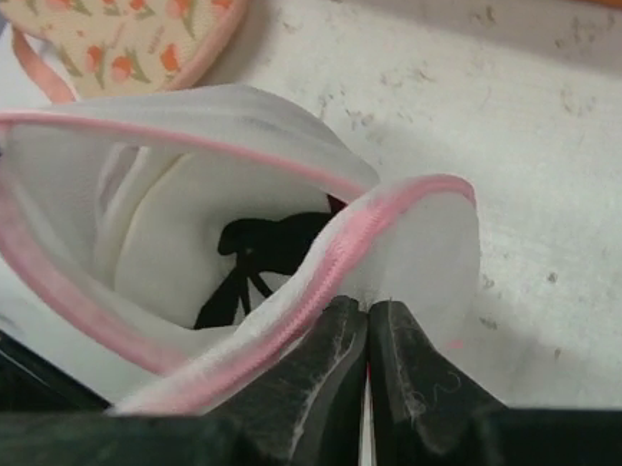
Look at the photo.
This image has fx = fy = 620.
Q1. Say someone nudges the open bag at pixel column 162, row 177 straight away from the middle of the picture. Would it slide left or right?
A1. left

Q2. The open bag at pixel column 162, row 177 sits toward which compass direction, west or east, if this photo was taken with the camera level and looking north?
A2. west

